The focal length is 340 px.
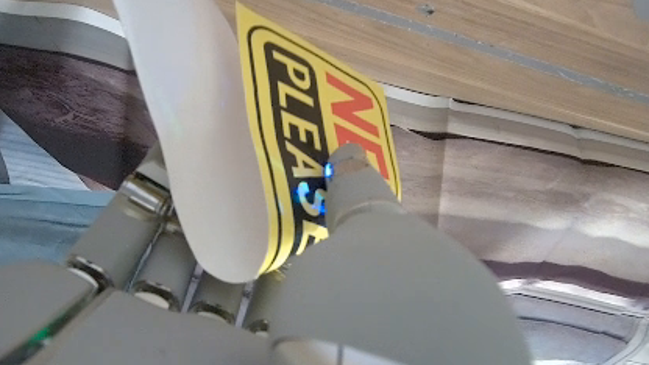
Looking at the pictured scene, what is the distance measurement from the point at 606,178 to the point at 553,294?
0.20 meters

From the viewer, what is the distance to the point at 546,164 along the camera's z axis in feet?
2.02

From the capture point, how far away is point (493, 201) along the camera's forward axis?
0.58m

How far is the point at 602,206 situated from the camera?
0.65m

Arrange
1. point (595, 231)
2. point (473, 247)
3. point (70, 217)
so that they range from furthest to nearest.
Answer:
1. point (595, 231)
2. point (473, 247)
3. point (70, 217)

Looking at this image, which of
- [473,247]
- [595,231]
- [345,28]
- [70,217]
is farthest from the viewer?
[595,231]

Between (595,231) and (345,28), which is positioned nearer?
(345,28)

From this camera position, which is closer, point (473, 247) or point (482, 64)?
point (482, 64)

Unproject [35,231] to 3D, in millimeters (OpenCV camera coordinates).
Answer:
(-405, 61, 413)

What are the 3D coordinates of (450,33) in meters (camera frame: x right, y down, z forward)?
(0.109, -0.124, 0.368)

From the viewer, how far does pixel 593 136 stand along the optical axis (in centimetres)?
66.4

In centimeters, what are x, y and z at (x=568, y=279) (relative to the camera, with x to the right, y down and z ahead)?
(41.4, 16.4, 68.2)

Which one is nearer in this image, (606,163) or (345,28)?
(345,28)

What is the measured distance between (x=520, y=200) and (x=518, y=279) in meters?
0.13

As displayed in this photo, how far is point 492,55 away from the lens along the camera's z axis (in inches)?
16.17

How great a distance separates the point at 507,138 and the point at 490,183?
0.07m

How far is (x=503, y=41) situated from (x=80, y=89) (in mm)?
478

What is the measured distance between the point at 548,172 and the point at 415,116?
0.720ft

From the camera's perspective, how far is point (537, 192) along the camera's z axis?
60.2cm

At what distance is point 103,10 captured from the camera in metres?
0.41

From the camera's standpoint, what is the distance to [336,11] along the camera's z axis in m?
0.35

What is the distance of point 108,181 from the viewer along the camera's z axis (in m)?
0.44

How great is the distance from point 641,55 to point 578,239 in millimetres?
365
